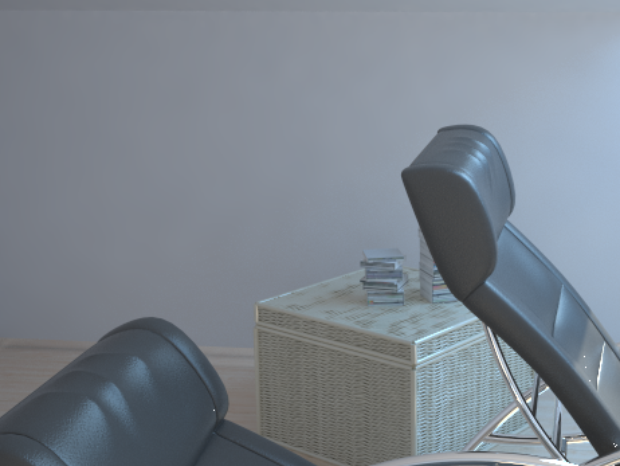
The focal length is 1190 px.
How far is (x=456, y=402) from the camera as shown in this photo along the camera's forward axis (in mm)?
4054

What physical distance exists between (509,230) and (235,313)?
215 centimetres

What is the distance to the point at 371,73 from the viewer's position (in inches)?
193

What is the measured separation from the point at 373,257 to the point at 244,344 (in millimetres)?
1270

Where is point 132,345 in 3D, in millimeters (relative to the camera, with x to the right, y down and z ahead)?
(-358, 227, 2487)

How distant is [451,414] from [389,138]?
1.35 metres

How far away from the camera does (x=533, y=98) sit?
188 inches

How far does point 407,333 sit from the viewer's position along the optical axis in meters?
3.92

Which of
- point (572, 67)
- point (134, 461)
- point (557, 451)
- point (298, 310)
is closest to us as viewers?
point (134, 461)

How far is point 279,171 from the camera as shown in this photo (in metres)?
5.08

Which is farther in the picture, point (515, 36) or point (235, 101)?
point (235, 101)

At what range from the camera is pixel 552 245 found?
4882mm

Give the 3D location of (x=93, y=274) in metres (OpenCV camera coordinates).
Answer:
(-0.95, 0.18, 5.39)

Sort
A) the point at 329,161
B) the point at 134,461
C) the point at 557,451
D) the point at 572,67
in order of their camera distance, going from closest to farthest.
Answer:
the point at 134,461, the point at 557,451, the point at 572,67, the point at 329,161

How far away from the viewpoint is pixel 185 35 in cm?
504

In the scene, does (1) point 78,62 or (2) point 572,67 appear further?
(1) point 78,62

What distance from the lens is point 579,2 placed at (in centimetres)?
455

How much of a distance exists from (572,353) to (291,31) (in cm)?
234

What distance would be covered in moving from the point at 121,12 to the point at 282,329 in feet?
5.53

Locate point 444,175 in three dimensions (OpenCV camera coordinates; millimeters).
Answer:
(307, -131, 2696)

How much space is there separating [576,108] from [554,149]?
0.63ft

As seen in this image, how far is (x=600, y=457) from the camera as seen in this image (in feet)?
8.98

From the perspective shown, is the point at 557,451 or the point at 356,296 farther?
the point at 356,296
